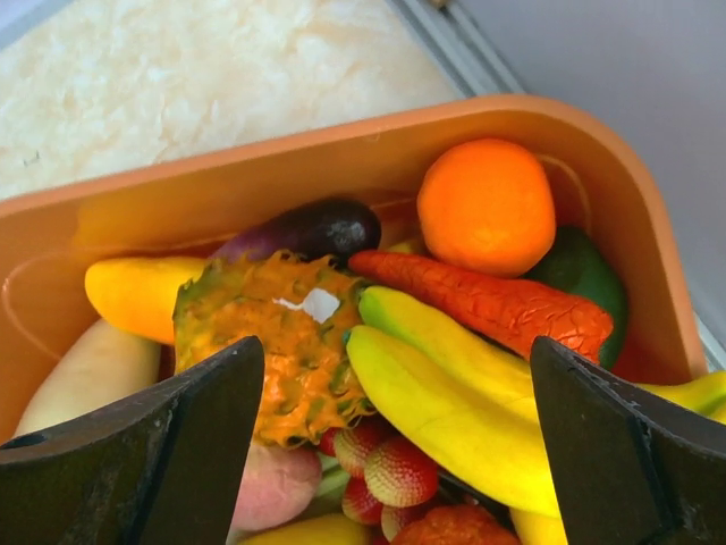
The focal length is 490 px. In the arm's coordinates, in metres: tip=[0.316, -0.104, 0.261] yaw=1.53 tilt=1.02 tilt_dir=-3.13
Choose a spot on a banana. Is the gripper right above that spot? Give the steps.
Banana: at (439, 387)
Where the gripper would land: (411, 345)
Gap right in the image ≈ 0.012 m
Gap up in the image ≈ -0.018 m
Image right, in the arm's axes = (cos(yaw), sin(yaw)) = (cos(1.53), sin(1.53)) = (0.041, 0.999)
Image up, in the arm's axes = (-sin(yaw), cos(yaw)) = (-0.999, 0.041)
Move = gap right * image right + gap up * image up = 0.012 * (0.041, 0.999) + (-0.018) * (-0.999, 0.041) = (0.018, 0.011) m
Target = tip + move = (0.316, -0.104) + (0.018, 0.011) = (0.334, -0.093) m
Distance to move = sqrt(0.018^2 + 0.011^2) = 0.021 m
Lined up (within 0.02 m)? 0.021 >= 0.02, so no
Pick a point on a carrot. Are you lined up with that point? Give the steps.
Carrot: at (484, 300)
Where the gripper would land: (411, 345)
Gap right in the image ≈ 0.032 m
Gap up in the image ≈ 0.021 m
Image right, in the arm's axes = (cos(yaw), sin(yaw)) = (cos(1.53), sin(1.53)) = (0.041, 0.999)
Image up, in the arm's axes = (-sin(yaw), cos(yaw)) = (-0.999, 0.041)
Move = gap right * image right + gap up * image up = 0.032 * (0.041, 0.999) + 0.021 * (-0.999, 0.041) = (-0.020, 0.033) m
Target = tip + move = (0.316, -0.104) + (-0.020, 0.033) = (0.296, -0.071) m
Distance to move = sqrt((-0.020)^2 + 0.033^2) = 0.039 m
Lined up (within 0.02 m)? 0.039 >= 0.02, so no
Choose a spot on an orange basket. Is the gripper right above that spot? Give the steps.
Orange basket: at (270, 159)
Where the gripper would land: (411, 345)
Gap right in the image ≈ -0.073 m
Gap up in the image ≈ 0.092 m
Image right, in the arm's axes = (cos(yaw), sin(yaw)) = (cos(1.53), sin(1.53)) = (0.041, 0.999)
Image up, in the arm's axes = (-sin(yaw), cos(yaw)) = (-0.999, 0.041)
Move = gap right * image right + gap up * image up = -0.073 * (0.041, 0.999) + 0.092 * (-0.999, 0.041) = (-0.095, -0.069) m
Target = tip + move = (0.316, -0.104) + (-0.095, -0.069) = (0.221, -0.173) m
Distance to move = sqrt((-0.095)^2 + (-0.069)^2) = 0.117 m
Lined up (within 0.02 m)? 0.117 >= 0.02, so no
